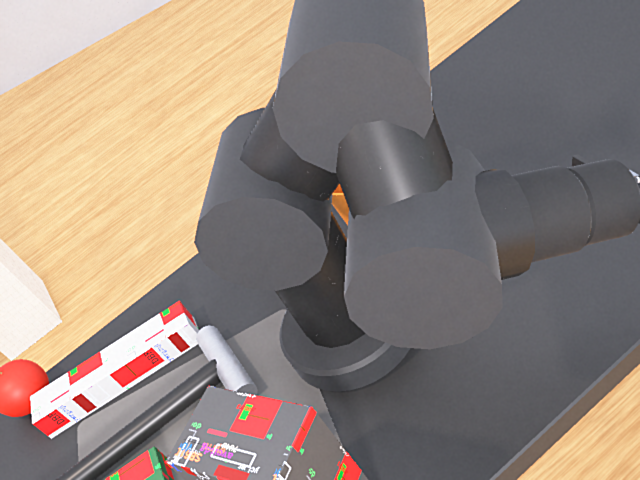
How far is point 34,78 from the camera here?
3.657 m

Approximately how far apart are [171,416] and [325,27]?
460mm

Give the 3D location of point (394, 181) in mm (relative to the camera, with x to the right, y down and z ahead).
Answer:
(51, -40, 494)

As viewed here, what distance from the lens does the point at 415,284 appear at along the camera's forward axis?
1.588ft

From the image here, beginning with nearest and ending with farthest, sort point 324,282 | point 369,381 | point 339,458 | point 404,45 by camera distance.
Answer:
point 404,45 < point 339,458 < point 324,282 < point 369,381

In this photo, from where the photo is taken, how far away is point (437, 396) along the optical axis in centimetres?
66.0

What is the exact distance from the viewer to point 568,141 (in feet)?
2.685

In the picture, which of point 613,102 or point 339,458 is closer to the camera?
point 339,458

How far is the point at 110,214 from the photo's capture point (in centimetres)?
242.7

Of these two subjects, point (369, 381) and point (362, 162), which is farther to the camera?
point (369, 381)

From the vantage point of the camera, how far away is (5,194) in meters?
2.866

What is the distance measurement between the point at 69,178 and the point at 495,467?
243.6 cm

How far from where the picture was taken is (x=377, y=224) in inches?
19.27

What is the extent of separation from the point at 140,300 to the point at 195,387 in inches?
8.64

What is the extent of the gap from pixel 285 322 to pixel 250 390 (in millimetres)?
77

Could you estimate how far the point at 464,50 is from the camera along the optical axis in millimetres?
1032

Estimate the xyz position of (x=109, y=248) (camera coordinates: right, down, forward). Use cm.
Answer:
(-66.1, 2.7, 228.6)

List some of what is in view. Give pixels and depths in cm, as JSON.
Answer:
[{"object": "hammer", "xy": [169, 406], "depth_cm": 75.7}]
